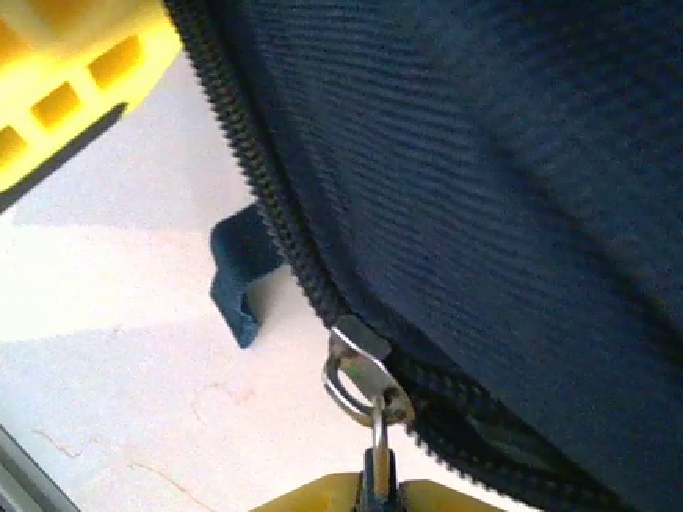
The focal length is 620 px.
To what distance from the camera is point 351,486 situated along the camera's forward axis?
0.086 m

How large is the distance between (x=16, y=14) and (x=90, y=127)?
30 mm

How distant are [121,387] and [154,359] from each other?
2.9cm

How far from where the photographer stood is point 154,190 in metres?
0.255

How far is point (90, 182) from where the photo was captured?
28.6 cm

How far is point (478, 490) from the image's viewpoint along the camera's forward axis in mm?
163

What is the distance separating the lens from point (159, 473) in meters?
0.257

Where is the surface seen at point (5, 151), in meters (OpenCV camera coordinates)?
(-0.050, -0.015, 0.095)

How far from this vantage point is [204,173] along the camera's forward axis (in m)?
0.235

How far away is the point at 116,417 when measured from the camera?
275 millimetres

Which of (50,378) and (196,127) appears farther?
(50,378)

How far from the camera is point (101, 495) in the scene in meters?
0.286

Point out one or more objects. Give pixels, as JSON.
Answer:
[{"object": "metal slider", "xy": [356, 368]}]

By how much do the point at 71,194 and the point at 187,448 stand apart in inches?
5.27

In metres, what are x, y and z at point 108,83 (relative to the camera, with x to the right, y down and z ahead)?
(-0.036, -0.027, 0.100)

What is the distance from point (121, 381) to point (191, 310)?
0.060 m

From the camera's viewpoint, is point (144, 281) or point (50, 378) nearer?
point (144, 281)

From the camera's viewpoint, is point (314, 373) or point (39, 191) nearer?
point (314, 373)
